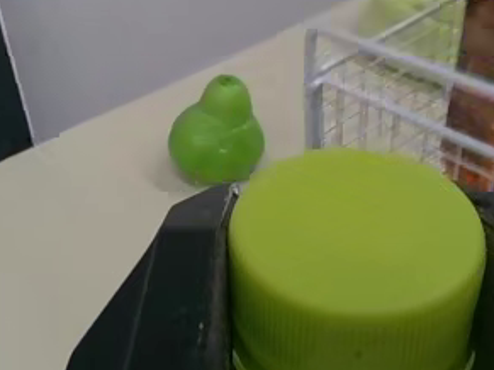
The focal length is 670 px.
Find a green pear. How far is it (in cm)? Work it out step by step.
Pixel: (214, 141)
Edge pixels: (185, 177), (250, 105)
Size in the image = √((250 - 185)² + (177 - 105)²) = 97 px
Real size ≈ 7.5 cm
Distance from the camera = focal length · real size / size in the image = 670 · 7.5 / 97 = 51.8 cm
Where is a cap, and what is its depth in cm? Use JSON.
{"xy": [353, 246], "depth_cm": 7.8}
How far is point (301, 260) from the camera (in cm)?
7.6
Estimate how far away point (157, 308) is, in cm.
6.7
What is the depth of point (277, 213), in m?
0.083
